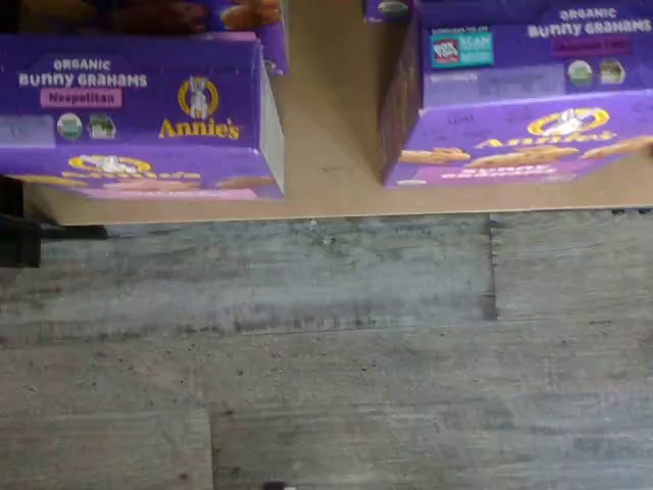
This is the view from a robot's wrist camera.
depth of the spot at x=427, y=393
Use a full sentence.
In this image, the depth of the spot at x=427, y=393 is roughly 0.506 m.

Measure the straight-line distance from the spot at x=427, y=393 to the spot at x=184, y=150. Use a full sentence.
The spot at x=184, y=150 lies at a distance from the spot at x=427, y=393 of about 0.331 m.

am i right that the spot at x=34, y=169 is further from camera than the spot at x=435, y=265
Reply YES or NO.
NO

